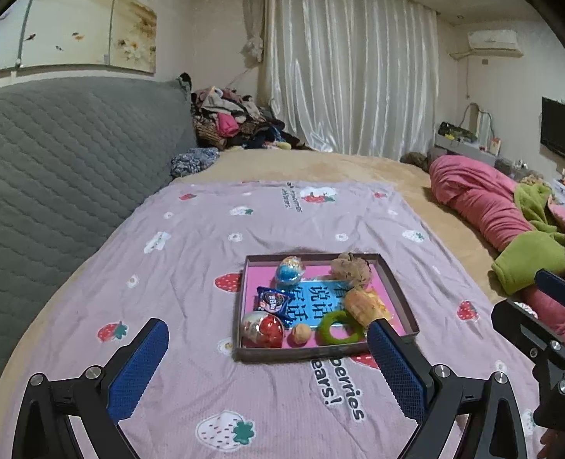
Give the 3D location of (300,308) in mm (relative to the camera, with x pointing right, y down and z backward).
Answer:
(34, 142, -418)

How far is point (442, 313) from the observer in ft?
1.271

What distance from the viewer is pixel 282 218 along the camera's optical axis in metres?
0.692

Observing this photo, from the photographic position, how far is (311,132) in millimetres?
2383

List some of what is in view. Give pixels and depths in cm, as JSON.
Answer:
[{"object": "white curtain", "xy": [351, 71], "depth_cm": 216.5}]

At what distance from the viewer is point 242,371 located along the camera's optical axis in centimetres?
30.5

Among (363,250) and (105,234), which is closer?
(363,250)

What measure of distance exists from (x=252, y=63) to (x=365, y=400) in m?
2.863

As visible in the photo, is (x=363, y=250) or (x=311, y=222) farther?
(x=311, y=222)

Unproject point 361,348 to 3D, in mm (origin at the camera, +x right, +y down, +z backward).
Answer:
(128, 184, -328)

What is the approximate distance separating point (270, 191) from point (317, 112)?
188.6 centimetres

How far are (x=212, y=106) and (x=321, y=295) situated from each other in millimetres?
1835

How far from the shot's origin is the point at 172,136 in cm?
118.9

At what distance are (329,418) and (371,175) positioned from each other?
1.154 metres

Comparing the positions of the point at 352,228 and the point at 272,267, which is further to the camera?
the point at 352,228

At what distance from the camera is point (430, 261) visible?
53.3cm

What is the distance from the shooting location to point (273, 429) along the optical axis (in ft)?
0.730

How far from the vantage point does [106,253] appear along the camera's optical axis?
506 millimetres
